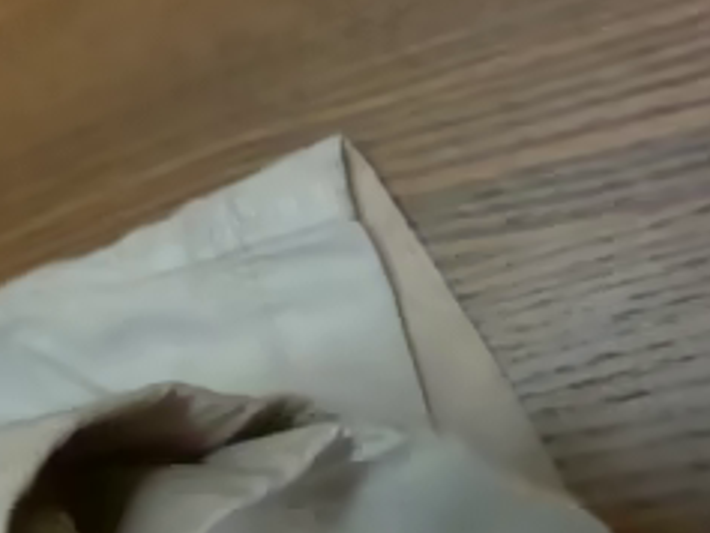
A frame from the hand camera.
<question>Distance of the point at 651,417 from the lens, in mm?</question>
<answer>Somewhere near 202 millimeters.</answer>
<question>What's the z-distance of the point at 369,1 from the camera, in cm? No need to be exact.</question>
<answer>23 centimeters.</answer>
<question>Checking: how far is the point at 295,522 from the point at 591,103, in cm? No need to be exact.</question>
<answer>Estimated: 11 centimeters.</answer>
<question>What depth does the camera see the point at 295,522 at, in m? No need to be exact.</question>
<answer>Its depth is about 0.20 meters.</answer>
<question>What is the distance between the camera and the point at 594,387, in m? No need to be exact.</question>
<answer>Roughly 0.21 meters.</answer>
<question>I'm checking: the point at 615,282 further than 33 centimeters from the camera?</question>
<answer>no</answer>
